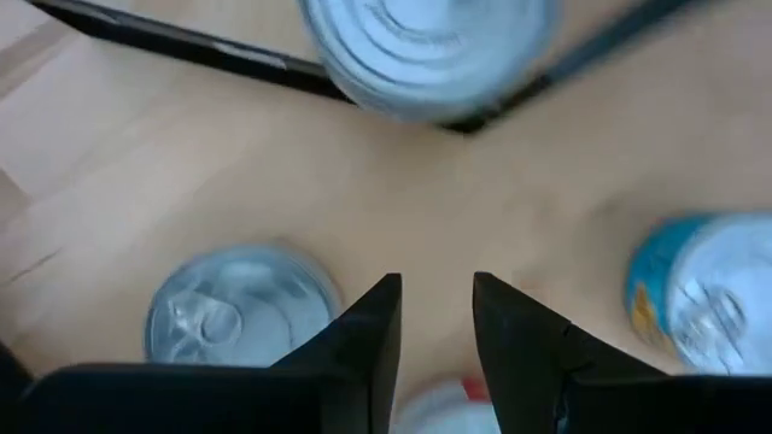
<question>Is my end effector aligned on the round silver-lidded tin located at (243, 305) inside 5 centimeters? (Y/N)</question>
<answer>N</answer>
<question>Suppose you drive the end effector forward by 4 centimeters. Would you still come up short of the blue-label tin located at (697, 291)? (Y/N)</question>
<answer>Y</answer>
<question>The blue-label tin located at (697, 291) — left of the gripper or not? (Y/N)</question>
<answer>N</answer>
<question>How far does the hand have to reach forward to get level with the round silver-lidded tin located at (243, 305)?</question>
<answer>Roughly 5.7 centimeters ahead of the tips.</answer>
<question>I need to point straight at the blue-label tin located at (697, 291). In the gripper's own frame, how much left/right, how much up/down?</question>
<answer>You'd move 13.8 centimeters to the right and 4.0 centimeters down.</answer>
